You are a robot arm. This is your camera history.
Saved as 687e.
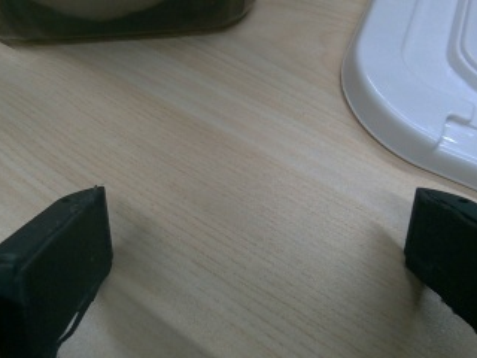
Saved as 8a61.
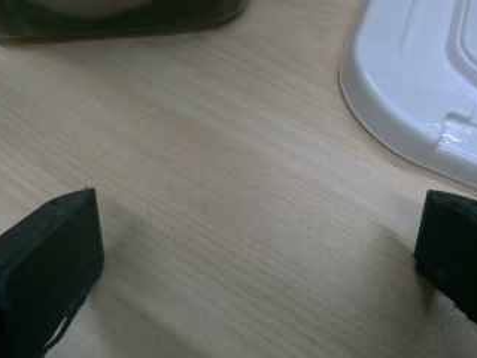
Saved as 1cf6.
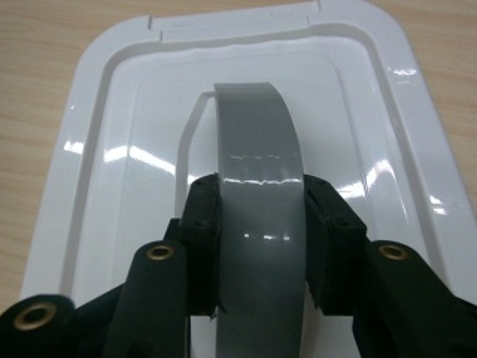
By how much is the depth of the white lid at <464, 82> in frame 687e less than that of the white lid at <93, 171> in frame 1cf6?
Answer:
0.033 meters.
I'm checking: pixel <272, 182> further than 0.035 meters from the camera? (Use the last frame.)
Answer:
Yes.
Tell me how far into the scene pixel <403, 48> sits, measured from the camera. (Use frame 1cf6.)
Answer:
0.166 meters.
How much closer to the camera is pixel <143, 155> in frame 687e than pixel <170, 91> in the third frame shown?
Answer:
0.056 meters.
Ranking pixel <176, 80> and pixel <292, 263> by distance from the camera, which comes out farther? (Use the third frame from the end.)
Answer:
Pixel <176, 80>.
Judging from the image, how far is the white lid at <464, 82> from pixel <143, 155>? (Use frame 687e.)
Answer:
0.122 meters.
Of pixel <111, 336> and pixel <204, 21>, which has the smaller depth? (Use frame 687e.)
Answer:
Pixel <111, 336>.
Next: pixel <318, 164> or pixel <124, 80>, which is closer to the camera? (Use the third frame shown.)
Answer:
Pixel <318, 164>.
